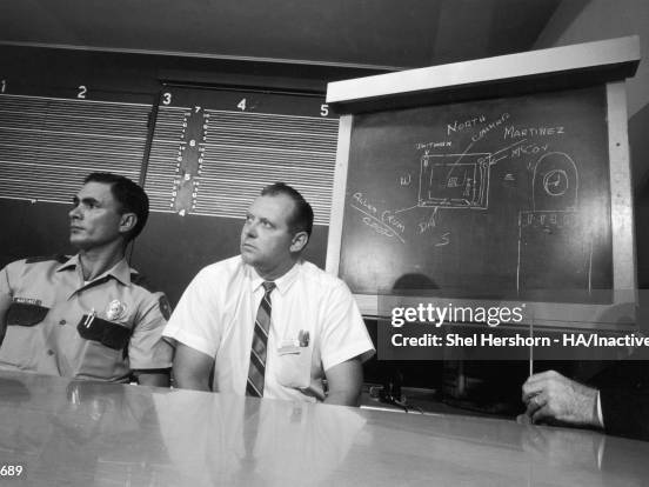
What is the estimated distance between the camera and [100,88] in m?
2.49

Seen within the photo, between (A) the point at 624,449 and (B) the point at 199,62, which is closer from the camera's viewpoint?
(A) the point at 624,449

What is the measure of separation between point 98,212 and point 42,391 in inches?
52.4

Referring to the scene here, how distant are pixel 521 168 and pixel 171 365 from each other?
1169mm

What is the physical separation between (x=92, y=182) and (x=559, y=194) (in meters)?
1.51

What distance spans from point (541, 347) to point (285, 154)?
4.88 feet

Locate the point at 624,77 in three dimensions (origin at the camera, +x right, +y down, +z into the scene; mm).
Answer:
(795, -441, 1295)

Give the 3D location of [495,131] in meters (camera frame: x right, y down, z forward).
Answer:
(0.51, -0.33, 1.45)

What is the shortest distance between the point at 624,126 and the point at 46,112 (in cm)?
255

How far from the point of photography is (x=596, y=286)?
1.20 meters

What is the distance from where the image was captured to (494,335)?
1352 mm

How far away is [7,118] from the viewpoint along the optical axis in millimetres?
2470

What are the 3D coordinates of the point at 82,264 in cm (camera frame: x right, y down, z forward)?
(-81, 7, 159)

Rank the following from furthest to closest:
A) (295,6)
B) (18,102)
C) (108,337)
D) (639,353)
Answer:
(18,102), (295,6), (108,337), (639,353)

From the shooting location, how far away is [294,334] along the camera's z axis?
1.28 metres

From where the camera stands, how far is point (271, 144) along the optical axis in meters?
2.38

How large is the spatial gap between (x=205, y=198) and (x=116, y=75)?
87cm

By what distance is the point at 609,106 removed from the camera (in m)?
1.30

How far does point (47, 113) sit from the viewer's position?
246cm

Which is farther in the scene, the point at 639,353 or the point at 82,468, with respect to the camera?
the point at 639,353

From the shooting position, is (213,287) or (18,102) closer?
(213,287)

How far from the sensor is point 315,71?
2470mm

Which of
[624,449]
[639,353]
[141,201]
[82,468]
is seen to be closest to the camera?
[82,468]
